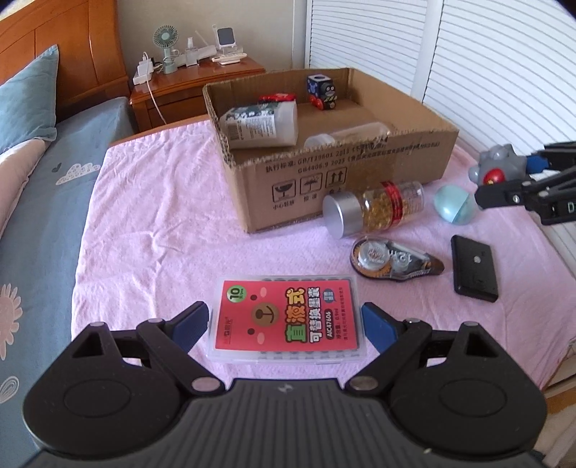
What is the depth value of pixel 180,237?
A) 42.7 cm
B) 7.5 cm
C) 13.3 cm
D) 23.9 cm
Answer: D)
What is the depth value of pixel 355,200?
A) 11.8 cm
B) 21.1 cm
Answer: B)
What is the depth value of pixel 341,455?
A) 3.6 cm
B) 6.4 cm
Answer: A)
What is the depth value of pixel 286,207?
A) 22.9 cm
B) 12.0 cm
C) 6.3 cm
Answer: A)
